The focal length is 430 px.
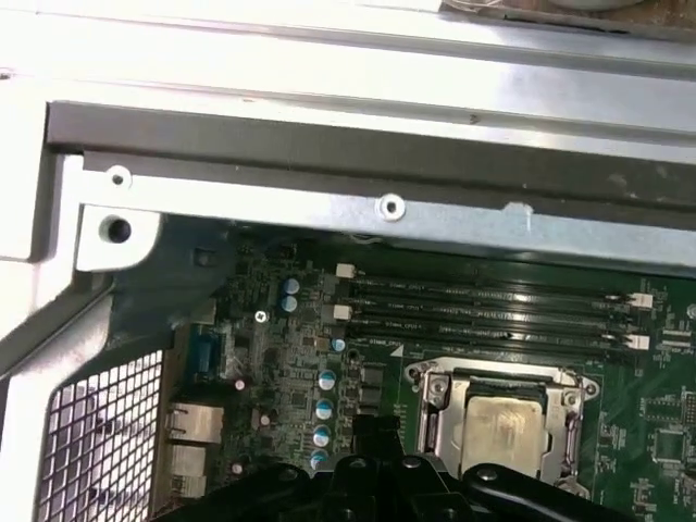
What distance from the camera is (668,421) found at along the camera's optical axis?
226 mm

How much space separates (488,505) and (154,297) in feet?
0.34

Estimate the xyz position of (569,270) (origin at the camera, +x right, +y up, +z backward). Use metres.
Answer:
(0.118, -0.002, -0.225)

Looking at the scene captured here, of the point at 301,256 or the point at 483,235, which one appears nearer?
the point at 483,235

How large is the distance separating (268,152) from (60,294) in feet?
0.16

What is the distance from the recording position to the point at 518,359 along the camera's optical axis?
0.736 feet

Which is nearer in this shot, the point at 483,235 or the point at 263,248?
the point at 483,235

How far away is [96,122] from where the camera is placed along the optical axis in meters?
0.08

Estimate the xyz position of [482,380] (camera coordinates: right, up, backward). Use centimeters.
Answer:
(7.1, -5.9, -22.3)

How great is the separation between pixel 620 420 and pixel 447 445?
3.70 inches

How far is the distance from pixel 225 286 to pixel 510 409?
15.8 cm

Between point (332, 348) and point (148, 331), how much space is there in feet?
0.34

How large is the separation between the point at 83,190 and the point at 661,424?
0.913ft

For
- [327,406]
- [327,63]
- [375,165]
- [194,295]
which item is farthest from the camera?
[327,63]

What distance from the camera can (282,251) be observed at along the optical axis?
22.6 cm

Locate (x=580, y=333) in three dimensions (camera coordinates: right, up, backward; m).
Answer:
(0.122, -0.035, -0.223)

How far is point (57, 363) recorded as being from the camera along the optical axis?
93 millimetres

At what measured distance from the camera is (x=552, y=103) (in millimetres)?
252

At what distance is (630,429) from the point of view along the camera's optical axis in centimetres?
22.5

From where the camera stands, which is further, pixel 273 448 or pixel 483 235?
pixel 273 448

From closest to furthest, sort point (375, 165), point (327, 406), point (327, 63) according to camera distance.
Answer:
point (375, 165) < point (327, 406) < point (327, 63)

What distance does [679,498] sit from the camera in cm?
22.5

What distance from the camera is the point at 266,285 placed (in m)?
0.23
